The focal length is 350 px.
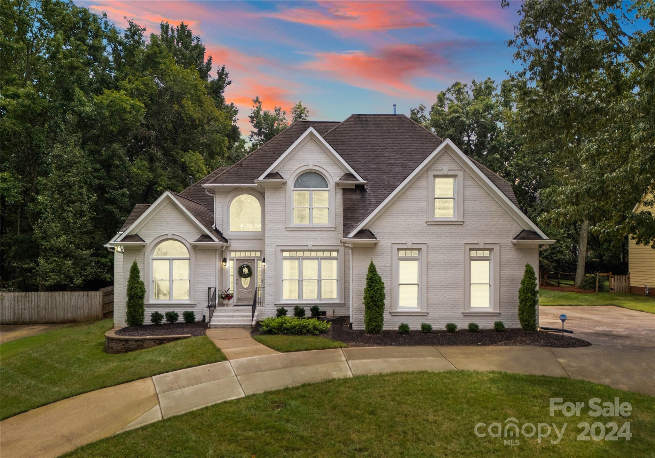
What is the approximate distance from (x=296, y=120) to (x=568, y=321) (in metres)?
29.6

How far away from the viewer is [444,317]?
510 inches

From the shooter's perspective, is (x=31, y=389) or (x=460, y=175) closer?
(x=31, y=389)

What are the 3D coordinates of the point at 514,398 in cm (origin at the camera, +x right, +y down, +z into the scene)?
(393, 357, 741)

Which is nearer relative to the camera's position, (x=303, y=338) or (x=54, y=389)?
(x=54, y=389)

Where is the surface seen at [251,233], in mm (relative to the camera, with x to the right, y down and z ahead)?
(-3540, 208, 16312)

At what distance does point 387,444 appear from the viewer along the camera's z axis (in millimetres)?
5949

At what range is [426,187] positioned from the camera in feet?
43.0

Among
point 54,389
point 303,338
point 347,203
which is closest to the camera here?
point 54,389

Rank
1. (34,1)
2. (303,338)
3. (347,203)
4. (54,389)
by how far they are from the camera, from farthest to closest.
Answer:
(34,1) > (347,203) > (303,338) > (54,389)

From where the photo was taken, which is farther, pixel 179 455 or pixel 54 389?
pixel 54 389

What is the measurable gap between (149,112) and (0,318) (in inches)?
697

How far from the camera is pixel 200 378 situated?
8805mm

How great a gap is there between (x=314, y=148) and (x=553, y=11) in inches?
457

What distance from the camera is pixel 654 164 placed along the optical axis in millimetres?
10367

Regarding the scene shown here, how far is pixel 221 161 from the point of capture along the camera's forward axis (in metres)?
31.4

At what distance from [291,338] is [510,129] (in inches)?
1160

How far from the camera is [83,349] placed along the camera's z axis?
41.5ft

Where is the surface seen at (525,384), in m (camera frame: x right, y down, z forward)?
(4.53, 3.56, 8.02)

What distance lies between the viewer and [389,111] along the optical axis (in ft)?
65.9

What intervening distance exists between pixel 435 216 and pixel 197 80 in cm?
2721

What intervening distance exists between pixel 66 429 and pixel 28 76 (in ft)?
88.2

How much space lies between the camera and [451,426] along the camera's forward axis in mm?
6414
